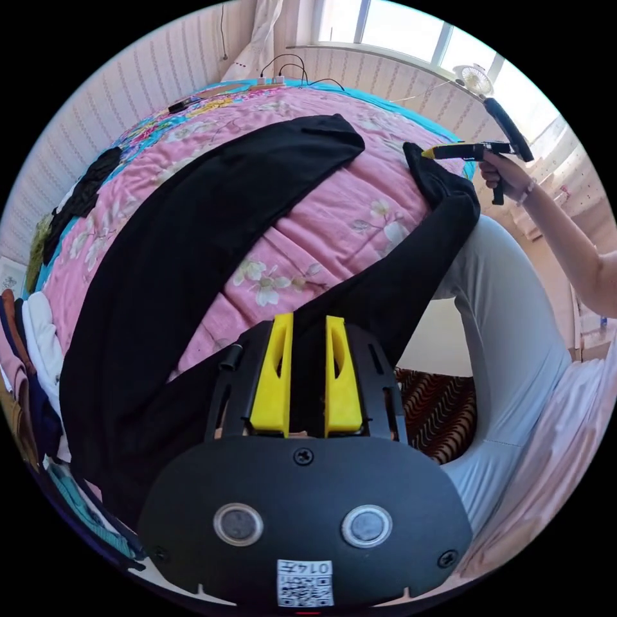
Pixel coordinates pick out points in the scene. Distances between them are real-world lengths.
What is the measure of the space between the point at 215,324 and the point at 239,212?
16.3 cm

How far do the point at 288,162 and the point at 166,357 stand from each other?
361 mm

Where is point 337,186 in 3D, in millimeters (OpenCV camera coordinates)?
(45, -212, 252)

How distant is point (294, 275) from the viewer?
0.718 ft

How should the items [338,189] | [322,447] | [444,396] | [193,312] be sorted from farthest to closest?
[444,396] → [338,189] → [193,312] → [322,447]

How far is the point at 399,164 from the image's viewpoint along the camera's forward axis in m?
0.27

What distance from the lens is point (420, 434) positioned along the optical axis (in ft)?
0.94

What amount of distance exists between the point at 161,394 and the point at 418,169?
0.61 metres

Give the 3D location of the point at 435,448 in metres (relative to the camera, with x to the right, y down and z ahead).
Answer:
(0.233, 0.249, 0.233)

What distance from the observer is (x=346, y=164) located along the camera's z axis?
265 millimetres

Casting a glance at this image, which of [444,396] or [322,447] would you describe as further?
[444,396]

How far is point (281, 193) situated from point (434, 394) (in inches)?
20.74

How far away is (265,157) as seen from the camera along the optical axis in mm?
253

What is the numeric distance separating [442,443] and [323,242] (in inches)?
15.98

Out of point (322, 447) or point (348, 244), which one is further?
point (348, 244)

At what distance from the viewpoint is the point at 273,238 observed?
9.05 inches

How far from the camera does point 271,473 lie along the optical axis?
0.134ft

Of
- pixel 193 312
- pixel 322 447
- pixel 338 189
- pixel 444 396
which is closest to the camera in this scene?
pixel 322 447

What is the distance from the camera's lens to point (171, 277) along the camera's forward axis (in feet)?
0.66

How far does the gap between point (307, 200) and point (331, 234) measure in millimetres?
73

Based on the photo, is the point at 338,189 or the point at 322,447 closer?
the point at 322,447

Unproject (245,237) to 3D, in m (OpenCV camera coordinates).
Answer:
(-0.089, -0.105, 0.223)

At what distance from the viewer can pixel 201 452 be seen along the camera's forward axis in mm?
44
